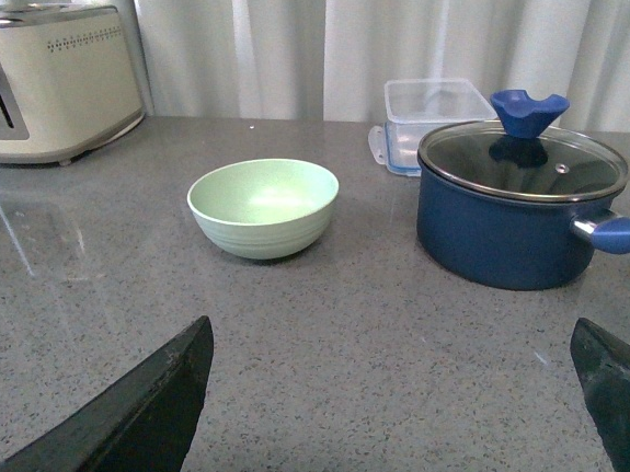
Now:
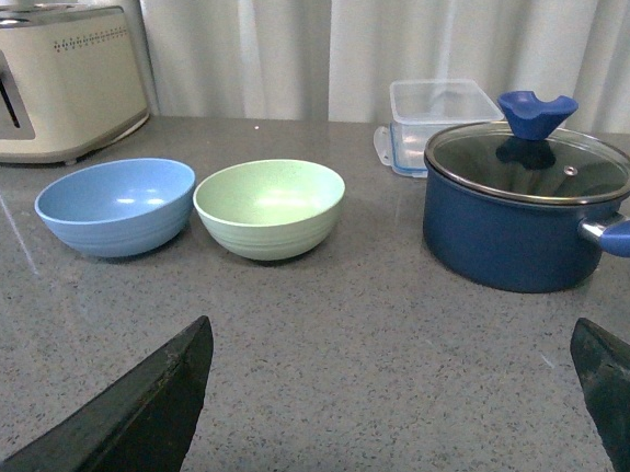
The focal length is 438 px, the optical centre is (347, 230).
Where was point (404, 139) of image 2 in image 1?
[399, 138]
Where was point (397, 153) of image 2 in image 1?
[391, 152]
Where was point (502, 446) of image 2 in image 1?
[494, 441]
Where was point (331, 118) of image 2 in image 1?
[326, 118]
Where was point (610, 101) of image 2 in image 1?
[604, 100]
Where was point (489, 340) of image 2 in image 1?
[482, 337]
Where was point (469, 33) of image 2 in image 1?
[463, 32]
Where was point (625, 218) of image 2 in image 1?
[616, 215]
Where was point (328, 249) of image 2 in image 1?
[322, 247]
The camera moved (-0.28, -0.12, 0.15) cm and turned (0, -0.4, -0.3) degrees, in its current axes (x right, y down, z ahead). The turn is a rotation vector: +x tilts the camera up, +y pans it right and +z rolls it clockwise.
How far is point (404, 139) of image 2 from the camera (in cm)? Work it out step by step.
In image 1: (399, 138)
Lens distortion: small
Without the rotation = (399, 138) rotated by (0, 0.4, 0.3) degrees = (403, 138)
Shift in x = 403 − 404 = -1 px, too small to triangulate
Depth by eye ≈ 52.9 cm
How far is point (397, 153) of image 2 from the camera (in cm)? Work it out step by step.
In image 1: (391, 152)
Lens distortion: small
Without the rotation = (391, 152) rotated by (0, 0.4, 0.3) degrees = (394, 152)
Shift in x = 394 − 397 = -3 px, too small to triangulate
Depth by eye ≈ 55.2 cm
